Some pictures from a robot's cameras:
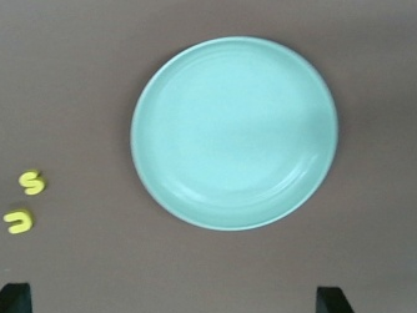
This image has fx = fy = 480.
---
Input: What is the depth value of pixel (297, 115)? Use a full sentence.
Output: The estimated depth of pixel (297, 115) from the camera is 47.8cm.
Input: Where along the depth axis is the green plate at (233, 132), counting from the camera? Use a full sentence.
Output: The camera depth at the green plate at (233, 132) is 48.7cm.
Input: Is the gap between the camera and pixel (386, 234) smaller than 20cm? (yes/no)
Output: no
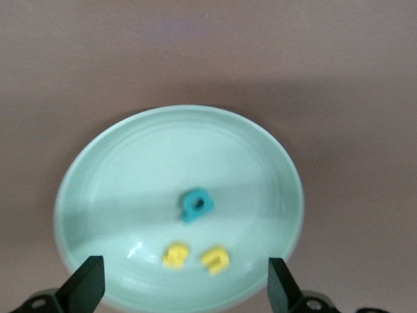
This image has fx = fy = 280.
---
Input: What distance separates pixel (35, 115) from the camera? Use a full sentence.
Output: Pixel (35, 115) is at a depth of 20.5cm.
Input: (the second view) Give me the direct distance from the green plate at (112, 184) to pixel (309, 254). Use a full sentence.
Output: Measured point to point, the green plate at (112, 184) and pixel (309, 254) are 21.1cm apart.
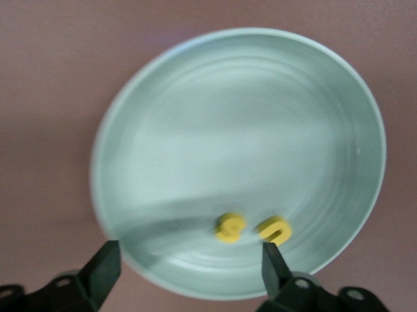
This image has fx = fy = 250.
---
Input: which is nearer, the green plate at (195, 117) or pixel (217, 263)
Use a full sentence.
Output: Of the green plate at (195, 117) and pixel (217, 263), the camera is closer to the green plate at (195, 117).
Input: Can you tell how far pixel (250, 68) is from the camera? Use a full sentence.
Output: As far as I can tell, pixel (250, 68) is 15.9cm from the camera.
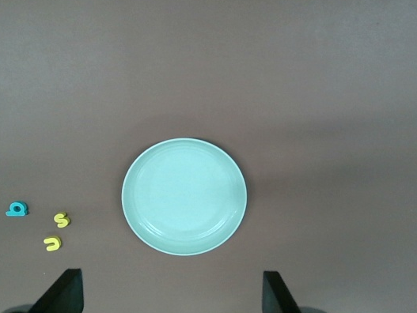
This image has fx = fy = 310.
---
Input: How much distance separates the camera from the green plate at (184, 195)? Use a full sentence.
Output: As far as I can tell, the green plate at (184, 195) is 50.3cm from the camera.
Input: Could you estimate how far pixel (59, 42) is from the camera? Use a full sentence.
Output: From where the picture was taken, pixel (59, 42) is about 44.1cm away.
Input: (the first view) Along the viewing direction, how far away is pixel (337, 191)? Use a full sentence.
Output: As far as I can tell, pixel (337, 191) is 52.0cm from the camera.
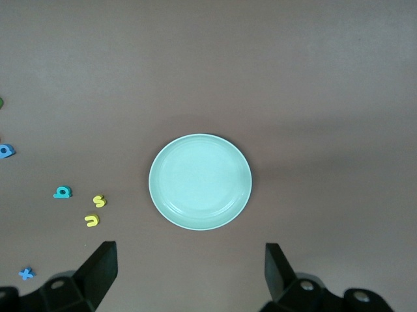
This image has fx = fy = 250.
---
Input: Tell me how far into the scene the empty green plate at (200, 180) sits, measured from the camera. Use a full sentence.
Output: The estimated depth of the empty green plate at (200, 180) from the camera is 50.6cm.
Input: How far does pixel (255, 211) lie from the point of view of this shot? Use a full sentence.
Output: The distance between the lens and pixel (255, 211) is 52.9cm.
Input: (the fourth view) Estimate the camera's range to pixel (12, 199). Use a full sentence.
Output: The camera depth at pixel (12, 199) is 49.2cm.
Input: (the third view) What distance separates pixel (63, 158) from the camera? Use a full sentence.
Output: As far as I can tell, pixel (63, 158) is 17.6cm from the camera.
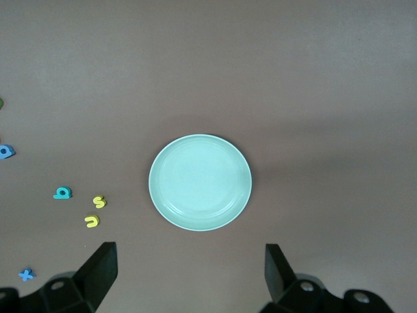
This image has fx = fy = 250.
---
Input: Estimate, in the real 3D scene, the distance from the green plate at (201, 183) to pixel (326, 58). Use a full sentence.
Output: The vector from the green plate at (201, 183) to pixel (326, 58) has a length of 32.9cm.
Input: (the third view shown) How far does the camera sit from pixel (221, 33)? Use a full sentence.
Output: Pixel (221, 33) is at a depth of 13.2cm.
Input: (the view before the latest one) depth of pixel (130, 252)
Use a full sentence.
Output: The camera depth at pixel (130, 252) is 55.1cm.
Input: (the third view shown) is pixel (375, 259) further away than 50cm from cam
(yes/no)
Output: no
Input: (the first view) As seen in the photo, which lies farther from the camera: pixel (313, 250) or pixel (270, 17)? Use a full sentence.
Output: Comparing pixel (270, 17) and pixel (313, 250), the more distant object is pixel (313, 250).
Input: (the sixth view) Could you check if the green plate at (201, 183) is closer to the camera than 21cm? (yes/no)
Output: no
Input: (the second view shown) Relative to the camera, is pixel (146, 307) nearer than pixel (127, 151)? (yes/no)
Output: no
